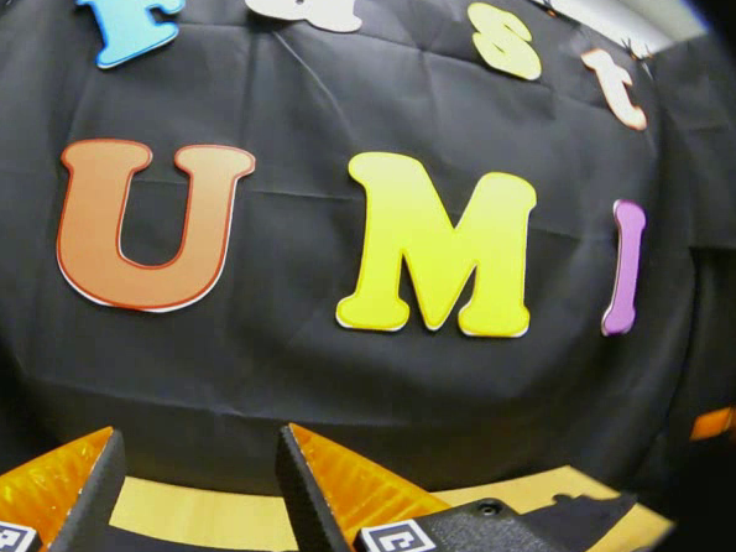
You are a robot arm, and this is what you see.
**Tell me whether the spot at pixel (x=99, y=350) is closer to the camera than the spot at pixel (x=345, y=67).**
yes

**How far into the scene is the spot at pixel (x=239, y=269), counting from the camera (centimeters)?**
51.3 centimeters

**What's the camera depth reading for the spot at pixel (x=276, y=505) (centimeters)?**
56.1 centimeters

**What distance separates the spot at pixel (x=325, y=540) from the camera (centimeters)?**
7.6 centimeters

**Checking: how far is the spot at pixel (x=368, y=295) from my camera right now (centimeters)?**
57.0 centimeters

